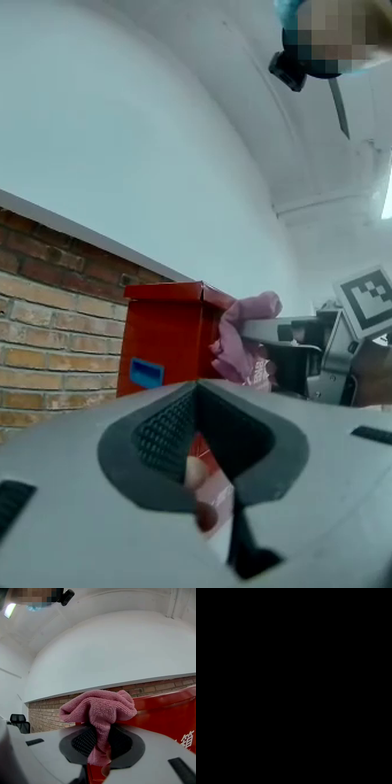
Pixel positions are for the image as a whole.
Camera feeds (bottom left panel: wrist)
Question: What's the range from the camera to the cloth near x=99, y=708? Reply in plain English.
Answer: About 3 in.

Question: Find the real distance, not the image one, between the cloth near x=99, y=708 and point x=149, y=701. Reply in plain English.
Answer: Roughly 3 in.

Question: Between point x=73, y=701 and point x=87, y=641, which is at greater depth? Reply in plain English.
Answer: Point x=87, y=641 is deeper.

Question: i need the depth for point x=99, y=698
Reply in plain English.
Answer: Its depth is about 3 in.

